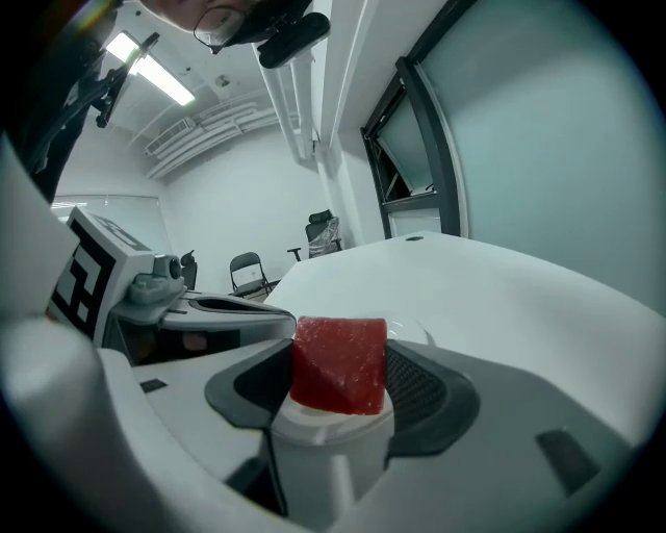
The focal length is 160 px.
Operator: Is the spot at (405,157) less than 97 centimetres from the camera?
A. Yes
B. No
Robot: B. No
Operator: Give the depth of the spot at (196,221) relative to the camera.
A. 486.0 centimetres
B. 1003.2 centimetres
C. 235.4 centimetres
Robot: C. 235.4 centimetres
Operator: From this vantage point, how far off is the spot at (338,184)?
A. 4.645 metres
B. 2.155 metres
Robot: B. 2.155 metres
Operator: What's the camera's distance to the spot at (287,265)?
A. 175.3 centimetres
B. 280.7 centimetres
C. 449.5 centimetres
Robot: B. 280.7 centimetres
